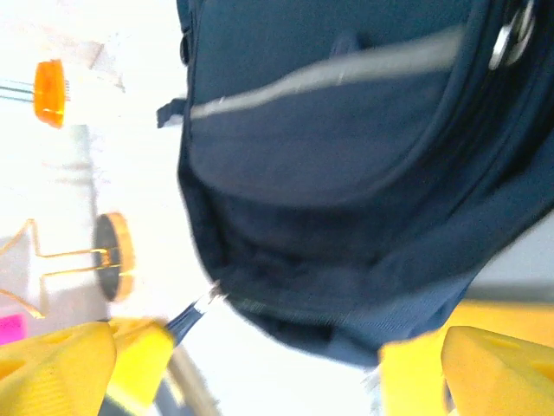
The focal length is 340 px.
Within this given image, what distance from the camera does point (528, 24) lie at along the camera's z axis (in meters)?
0.108

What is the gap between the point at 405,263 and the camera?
12.2 centimetres

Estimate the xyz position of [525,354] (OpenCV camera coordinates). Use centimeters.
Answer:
(5.3, 3.1, 7.2)

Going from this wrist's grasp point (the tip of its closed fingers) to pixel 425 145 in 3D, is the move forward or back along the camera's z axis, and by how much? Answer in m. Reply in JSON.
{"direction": "forward", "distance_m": 0.029}

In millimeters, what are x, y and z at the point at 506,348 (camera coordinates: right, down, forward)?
(51, 31, 75)

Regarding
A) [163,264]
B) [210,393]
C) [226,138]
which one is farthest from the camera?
[163,264]

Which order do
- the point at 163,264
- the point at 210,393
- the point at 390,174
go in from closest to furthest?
the point at 390,174 → the point at 210,393 → the point at 163,264

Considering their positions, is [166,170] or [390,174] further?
[166,170]

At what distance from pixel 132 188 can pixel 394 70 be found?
0.490m

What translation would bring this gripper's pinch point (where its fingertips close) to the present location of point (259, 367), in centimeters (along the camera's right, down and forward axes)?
(-1.8, 11.4, 23.3)

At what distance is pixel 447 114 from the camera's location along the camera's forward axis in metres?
0.118

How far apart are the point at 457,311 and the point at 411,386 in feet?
0.190

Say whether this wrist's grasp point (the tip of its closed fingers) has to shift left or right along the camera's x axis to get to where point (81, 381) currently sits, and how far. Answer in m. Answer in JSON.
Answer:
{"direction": "left", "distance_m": 0.047}

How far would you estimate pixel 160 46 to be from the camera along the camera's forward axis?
1.475 feet

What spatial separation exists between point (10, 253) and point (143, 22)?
496 mm

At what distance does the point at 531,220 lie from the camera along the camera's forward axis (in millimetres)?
103

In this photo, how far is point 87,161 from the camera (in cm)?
77.4

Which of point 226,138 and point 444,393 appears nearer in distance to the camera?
point 444,393

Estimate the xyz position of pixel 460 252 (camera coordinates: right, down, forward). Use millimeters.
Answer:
(59, 13, 109)

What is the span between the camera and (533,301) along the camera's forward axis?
164mm

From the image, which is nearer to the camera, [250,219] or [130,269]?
[250,219]

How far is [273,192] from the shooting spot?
0.185 meters

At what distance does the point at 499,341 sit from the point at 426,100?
0.285 feet

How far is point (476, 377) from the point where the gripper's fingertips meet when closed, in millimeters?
48

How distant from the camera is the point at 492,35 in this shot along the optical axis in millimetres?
110
